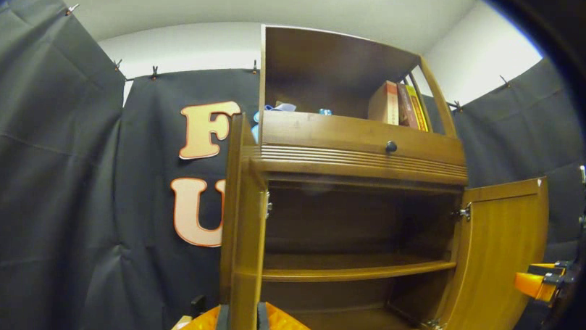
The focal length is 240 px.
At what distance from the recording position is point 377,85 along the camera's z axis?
0.31 metres

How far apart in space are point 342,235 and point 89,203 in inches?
13.45

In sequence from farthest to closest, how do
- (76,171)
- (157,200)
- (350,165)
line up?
(157,200), (76,171), (350,165)

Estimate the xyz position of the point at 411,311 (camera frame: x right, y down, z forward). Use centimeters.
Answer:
(16.0, 18.6, 20.2)

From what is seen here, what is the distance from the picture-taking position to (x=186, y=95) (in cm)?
36.5

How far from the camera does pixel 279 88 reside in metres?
0.31

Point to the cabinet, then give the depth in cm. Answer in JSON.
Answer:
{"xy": [358, 153], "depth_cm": 15.9}

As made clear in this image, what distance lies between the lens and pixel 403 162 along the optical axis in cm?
16.3

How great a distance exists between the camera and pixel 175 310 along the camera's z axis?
0.26 metres

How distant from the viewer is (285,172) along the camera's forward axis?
5.81 inches

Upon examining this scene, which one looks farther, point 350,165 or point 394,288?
point 394,288

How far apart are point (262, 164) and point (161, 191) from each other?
24.1 centimetres

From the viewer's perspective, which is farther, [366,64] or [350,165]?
[366,64]

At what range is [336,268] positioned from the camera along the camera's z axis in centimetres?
17.6

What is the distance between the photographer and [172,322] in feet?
0.84

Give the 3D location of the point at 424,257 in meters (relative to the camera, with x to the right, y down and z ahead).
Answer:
(0.155, 0.105, 0.212)

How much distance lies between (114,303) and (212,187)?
260mm

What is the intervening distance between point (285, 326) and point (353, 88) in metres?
0.33
